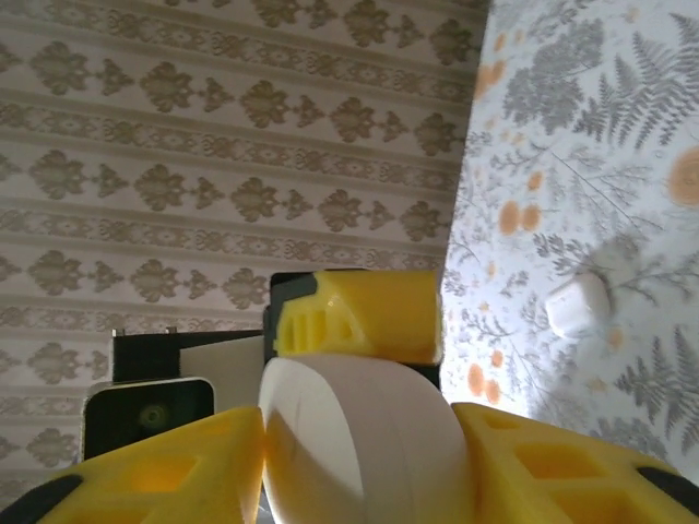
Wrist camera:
Width-wise, the small white earbud @ (x=577, y=304) comes in at 5.6 cm.
The camera is separated from the small white earbud @ (x=577, y=304) by 34.9 cm.
